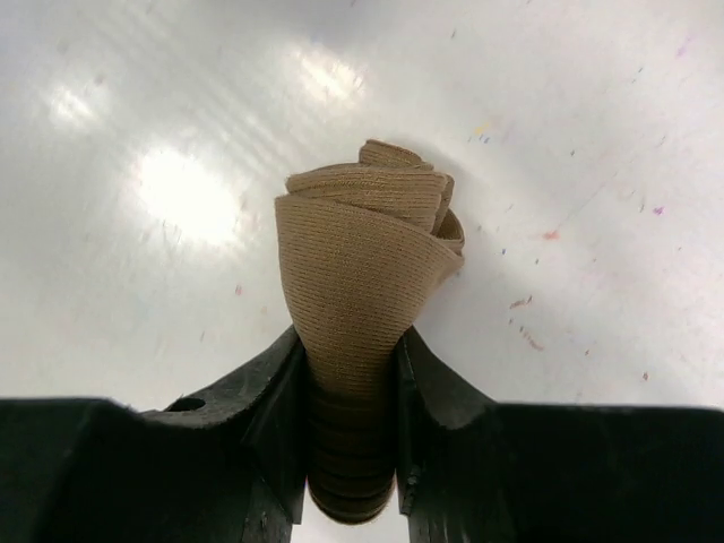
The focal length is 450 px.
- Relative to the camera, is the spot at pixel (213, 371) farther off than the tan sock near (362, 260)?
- yes
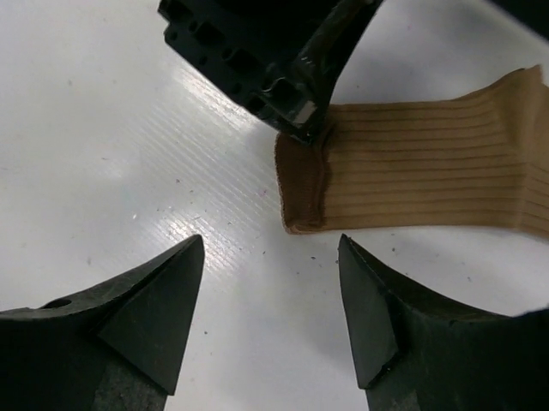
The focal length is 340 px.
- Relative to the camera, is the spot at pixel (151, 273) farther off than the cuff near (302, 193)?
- no
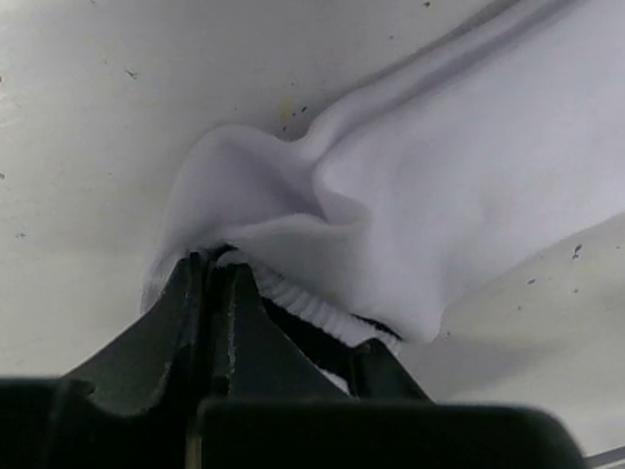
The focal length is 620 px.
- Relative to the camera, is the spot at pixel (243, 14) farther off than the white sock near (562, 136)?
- no
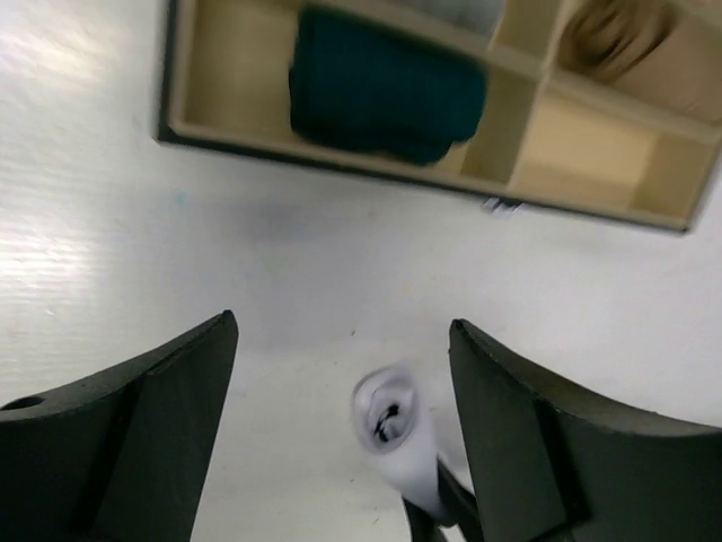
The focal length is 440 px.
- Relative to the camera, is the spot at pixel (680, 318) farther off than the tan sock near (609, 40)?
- yes
